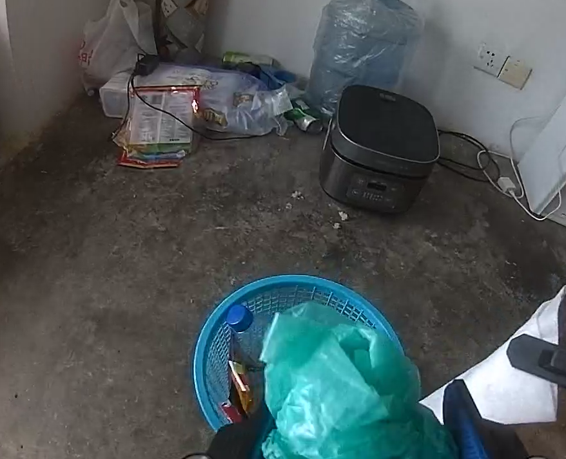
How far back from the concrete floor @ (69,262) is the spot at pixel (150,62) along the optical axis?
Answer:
roughly 12 inches
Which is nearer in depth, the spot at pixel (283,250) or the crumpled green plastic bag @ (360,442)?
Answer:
the crumpled green plastic bag @ (360,442)
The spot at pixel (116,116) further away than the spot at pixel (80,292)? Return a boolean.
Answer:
true
